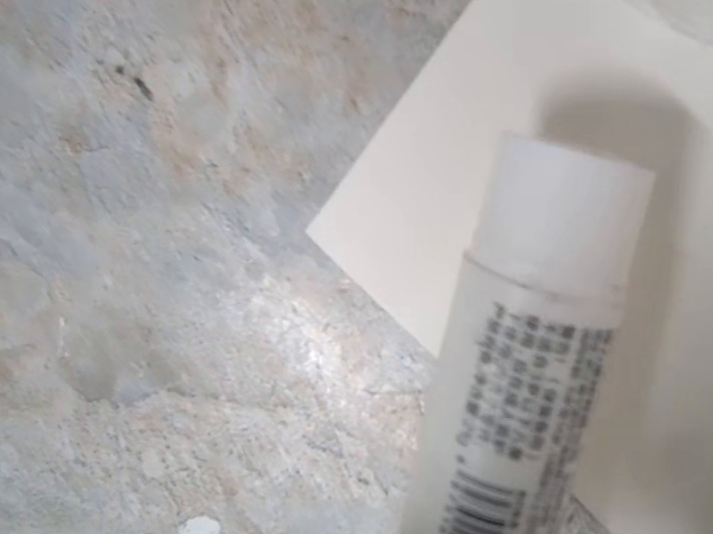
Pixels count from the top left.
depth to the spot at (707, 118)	0.10 meters.
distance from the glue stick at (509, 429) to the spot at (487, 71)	0.06 meters.
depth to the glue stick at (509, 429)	0.09 meters.
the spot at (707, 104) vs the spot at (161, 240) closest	The spot at (707, 104).
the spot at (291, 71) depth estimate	0.13 meters.
